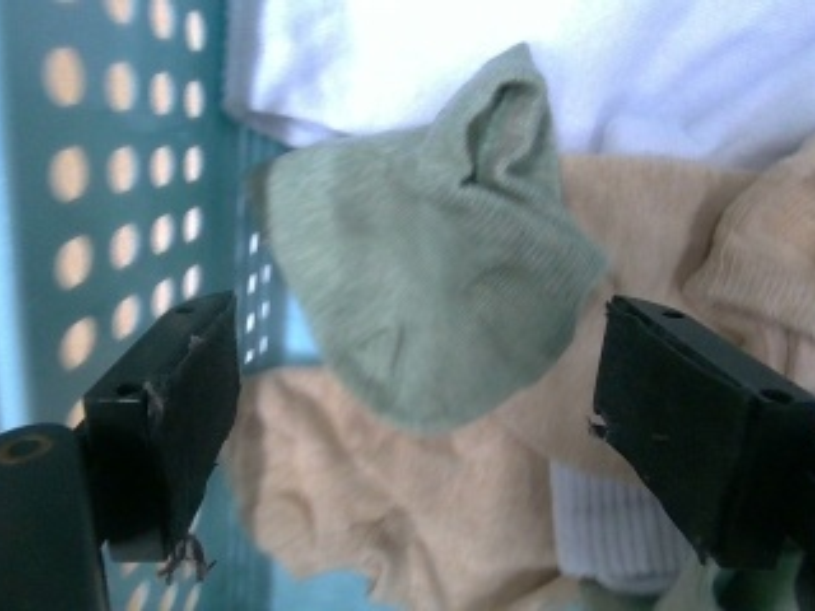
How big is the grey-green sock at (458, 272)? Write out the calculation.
Actual size ≈ 6.7 cm
Opposite edges: (392, 133), (514, 391)
Size in pixels = √((514 - 392)² + (391 - 133)²) = 285 px
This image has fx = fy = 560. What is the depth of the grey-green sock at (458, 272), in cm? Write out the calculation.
Distance from the camera = focal length · actual size / size in pixels = 560 · 6.7 / 285 = 13.2 cm
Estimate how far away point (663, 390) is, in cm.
8.2
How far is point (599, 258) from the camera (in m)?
0.105
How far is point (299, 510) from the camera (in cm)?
17.3
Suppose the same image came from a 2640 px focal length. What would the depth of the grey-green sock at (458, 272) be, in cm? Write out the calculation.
Distance from the camera = focal length · actual size / size in pixels = 2640 · 6.7 / 285 = 62.1 cm
